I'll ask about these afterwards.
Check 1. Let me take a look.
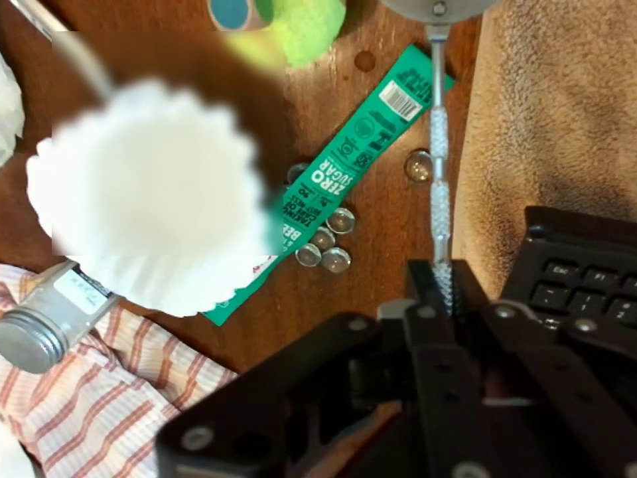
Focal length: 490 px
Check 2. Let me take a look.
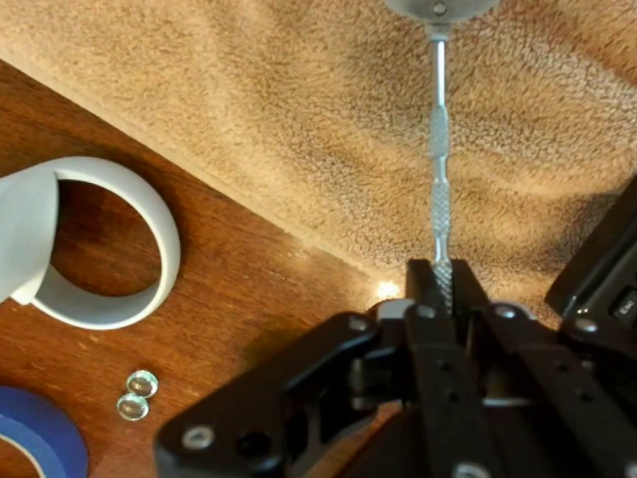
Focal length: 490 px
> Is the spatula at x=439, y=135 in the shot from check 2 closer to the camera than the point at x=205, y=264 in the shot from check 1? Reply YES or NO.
YES
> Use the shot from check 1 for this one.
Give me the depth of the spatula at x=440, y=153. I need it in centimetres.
16.6
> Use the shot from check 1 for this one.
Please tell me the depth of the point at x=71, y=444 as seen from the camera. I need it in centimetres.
47.1
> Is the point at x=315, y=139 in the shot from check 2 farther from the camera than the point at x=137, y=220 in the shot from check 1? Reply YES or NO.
NO
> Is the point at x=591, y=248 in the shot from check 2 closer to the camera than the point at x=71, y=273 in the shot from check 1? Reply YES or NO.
YES
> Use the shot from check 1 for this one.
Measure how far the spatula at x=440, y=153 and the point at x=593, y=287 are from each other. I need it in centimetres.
13.3
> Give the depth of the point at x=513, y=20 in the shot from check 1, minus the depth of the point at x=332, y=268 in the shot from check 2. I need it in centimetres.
-5.6
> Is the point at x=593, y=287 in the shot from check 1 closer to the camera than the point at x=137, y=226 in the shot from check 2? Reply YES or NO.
YES
